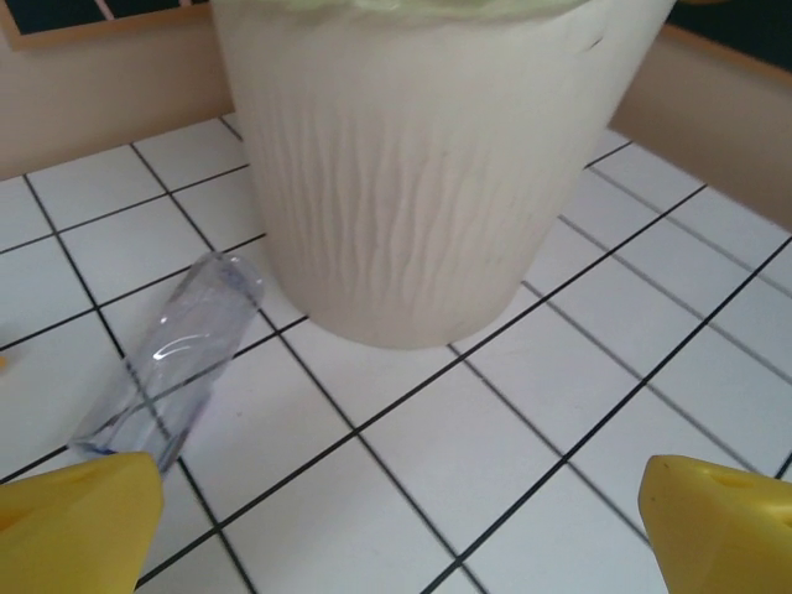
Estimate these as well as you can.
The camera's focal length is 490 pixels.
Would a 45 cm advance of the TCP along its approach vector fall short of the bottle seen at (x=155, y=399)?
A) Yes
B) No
B
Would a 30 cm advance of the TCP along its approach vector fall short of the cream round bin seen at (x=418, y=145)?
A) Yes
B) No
B
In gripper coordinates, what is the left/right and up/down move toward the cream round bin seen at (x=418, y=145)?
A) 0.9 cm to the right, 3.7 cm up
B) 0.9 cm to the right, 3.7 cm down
A
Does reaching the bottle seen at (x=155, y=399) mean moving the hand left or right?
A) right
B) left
B
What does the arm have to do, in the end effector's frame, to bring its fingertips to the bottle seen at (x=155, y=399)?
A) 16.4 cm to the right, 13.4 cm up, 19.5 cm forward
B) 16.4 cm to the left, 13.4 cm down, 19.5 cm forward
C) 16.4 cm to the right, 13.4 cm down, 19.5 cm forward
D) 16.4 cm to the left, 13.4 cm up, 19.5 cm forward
B
